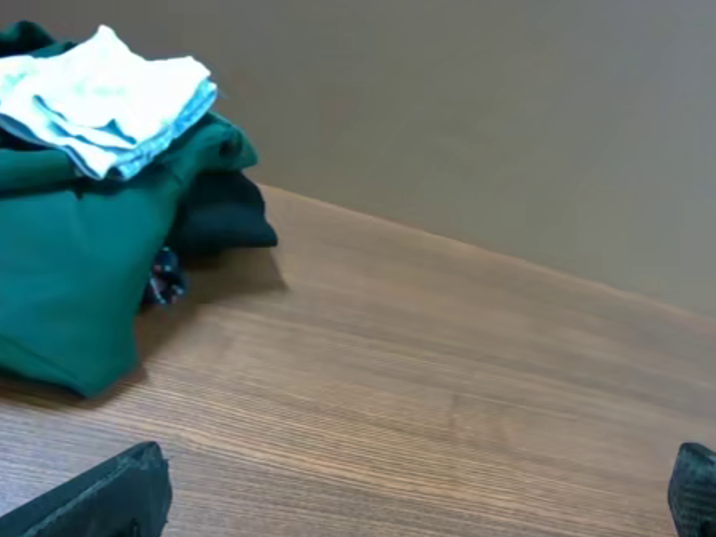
The side of the gripper that the dark green garment at <31, 254> is on is the left.
Along where the gripper points, the separation between its tips and the dark green garment at <31, 254> is 19 centimetres.
